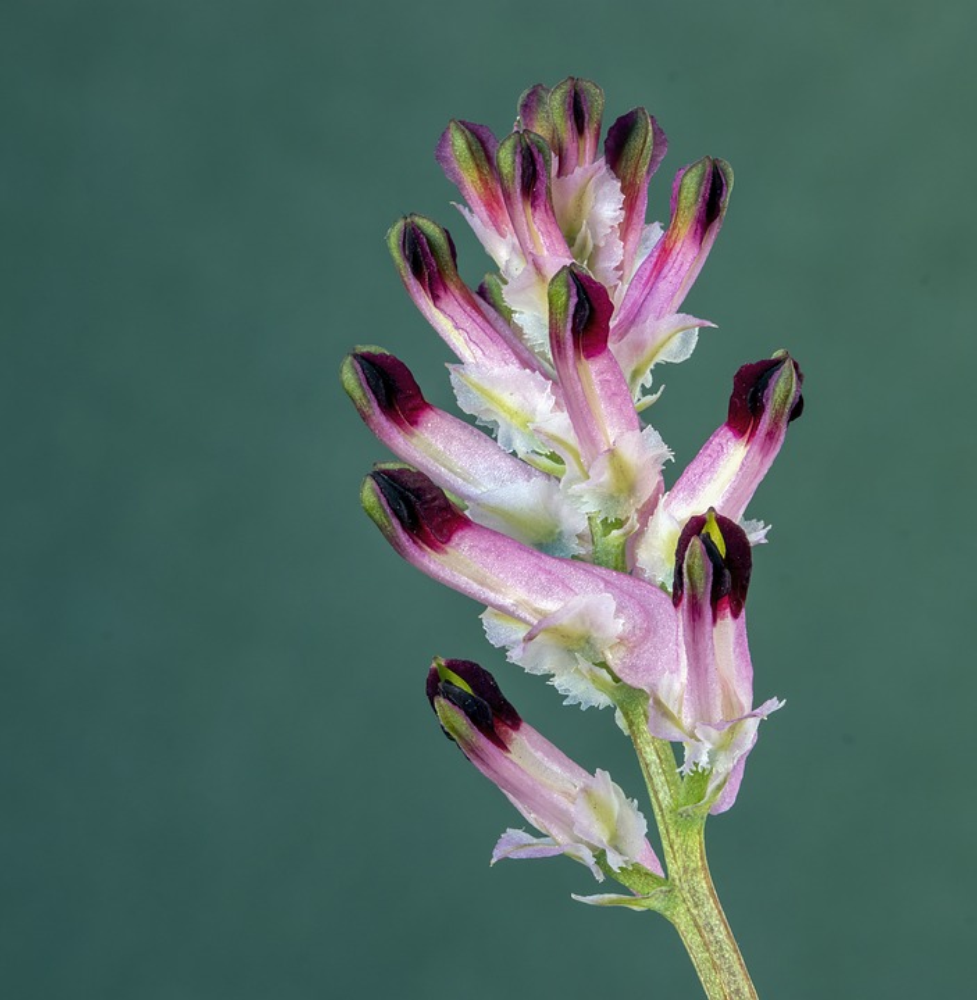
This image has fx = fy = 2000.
Q1. Give me the range from the camera to the slender flower tube at column 531, row 595. Report lengths in centimeters. Round it. Answer in JSON.
A1. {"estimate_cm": 4}

Q2. Give me the range from the camera to the white frilly petal at column 532, row 515. Report lengths in centimeters. Round it. Answer in JSON.
A2. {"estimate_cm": 4}

Q3. Give me the range from the camera to the maroon flower tip at column 419, row 506. Report lengths in centimeters. Round it. Answer in JSON.
A3. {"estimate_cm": 4}

